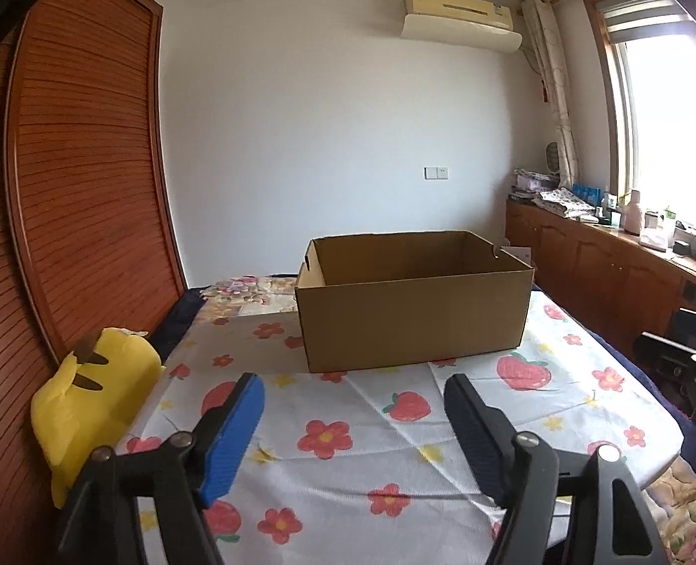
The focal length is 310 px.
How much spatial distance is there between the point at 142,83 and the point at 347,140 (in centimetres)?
130.4

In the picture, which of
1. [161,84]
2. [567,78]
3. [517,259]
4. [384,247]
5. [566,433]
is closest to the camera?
[566,433]

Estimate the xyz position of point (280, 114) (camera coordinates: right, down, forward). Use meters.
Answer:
(-0.426, -1.064, 1.684)

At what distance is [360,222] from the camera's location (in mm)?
1999

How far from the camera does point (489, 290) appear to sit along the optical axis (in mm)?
320

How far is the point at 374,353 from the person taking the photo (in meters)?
0.345

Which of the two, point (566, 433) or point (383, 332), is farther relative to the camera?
point (383, 332)

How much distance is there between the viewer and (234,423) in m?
0.082

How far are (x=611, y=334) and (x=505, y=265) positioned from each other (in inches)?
49.89

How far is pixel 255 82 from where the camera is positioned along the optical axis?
1.577 meters

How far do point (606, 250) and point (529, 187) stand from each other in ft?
2.577

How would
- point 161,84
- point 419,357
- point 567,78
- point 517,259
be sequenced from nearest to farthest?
point 419,357 < point 517,259 < point 567,78 < point 161,84

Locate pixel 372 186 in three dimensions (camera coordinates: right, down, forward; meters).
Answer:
(0.160, -0.624, 1.912)

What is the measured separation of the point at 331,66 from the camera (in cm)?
158.1

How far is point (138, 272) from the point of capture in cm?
79.1

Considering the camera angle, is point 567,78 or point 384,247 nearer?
point 384,247

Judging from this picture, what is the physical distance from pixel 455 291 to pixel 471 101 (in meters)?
2.012

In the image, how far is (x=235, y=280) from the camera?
4.202ft

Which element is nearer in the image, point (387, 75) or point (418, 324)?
point (418, 324)

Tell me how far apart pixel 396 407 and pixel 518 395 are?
0.456 feet

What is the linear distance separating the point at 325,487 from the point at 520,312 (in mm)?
297

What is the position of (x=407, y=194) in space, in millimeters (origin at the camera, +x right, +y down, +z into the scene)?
(389, -586, 1942)

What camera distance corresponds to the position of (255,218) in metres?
1.931
